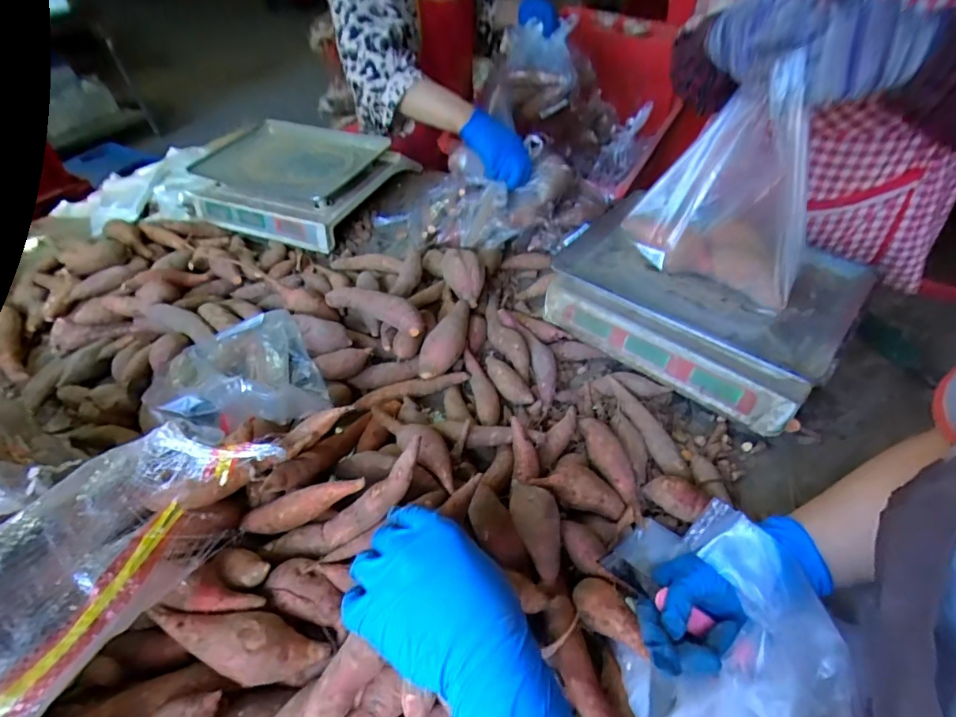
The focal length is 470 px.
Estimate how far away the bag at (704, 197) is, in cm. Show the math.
Opposite edges: (778, 59), (778, 313)
Physical span ≈ 28.9 cm
Span in pixels = 313 - 59 = 254 px
Depth = focal length × physical span / span in pixels = 470 × 28.9 / 254 = 53.5 cm
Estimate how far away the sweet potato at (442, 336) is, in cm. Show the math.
Opposite edges: (469, 311), (418, 375)
Physical span ≈ 11.0 cm
Span in pixels = √((469 - 418)² + (375 - 311)²) = 82 px
Depth = focal length × physical span / span in pixels = 470 × 11.0 / 82 = 63.0 cm
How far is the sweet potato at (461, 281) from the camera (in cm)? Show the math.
Opposite edges: (471, 250), (471, 307)
Physical span ≈ 8.6 cm
Span in pixels = 307 - 250 = 57 px
Depth = focal length × physical span / span in pixels = 470 × 8.6 / 57 = 70.9 cm
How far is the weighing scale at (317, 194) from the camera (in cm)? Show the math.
Opposite edges: (188, 170), (419, 167)
Physical span ≈ 46.2 cm
Span in pixels = √((419 - 188)² + (170 - 167)²) = 231 px
Depth = focal length × physical span / span in pixels = 470 × 46.2 / 231 = 94.0 cm
